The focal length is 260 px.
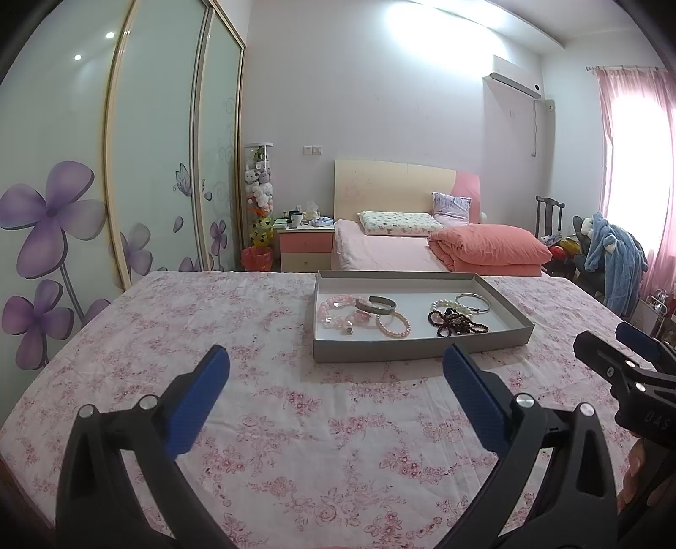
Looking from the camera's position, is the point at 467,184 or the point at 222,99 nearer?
the point at 222,99

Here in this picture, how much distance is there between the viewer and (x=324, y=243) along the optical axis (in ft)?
6.86

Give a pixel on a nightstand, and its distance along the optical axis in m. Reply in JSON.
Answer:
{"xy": [305, 247], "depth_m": 2.102}

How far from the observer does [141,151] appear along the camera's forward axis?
0.80 meters

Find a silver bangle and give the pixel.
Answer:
(473, 303)

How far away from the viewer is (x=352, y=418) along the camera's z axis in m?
0.22

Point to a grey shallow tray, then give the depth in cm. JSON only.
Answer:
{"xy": [414, 349], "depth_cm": 29.4}

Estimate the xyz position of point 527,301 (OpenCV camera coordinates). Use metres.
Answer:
(0.402, 0.056, 0.441)

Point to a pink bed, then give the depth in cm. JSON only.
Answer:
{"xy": [393, 249], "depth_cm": 165.6}

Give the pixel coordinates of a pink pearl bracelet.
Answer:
(393, 325)

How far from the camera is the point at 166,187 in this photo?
1.07m

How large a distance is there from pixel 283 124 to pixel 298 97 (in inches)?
11.82

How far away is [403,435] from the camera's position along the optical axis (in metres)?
0.20

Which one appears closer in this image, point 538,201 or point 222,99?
point 222,99

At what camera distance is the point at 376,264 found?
1.41 meters

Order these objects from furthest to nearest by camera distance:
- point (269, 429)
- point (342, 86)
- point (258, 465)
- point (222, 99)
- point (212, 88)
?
1. point (342, 86)
2. point (222, 99)
3. point (212, 88)
4. point (269, 429)
5. point (258, 465)

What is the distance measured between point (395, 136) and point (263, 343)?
2343 mm

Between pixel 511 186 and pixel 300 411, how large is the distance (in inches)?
122.54

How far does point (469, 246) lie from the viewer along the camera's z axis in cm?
123.4

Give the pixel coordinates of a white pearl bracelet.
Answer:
(450, 305)

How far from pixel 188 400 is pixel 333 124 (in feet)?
7.94

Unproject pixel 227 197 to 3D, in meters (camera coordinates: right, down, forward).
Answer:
(-0.904, -0.640, 1.940)

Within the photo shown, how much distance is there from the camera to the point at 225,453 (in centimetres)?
17.3
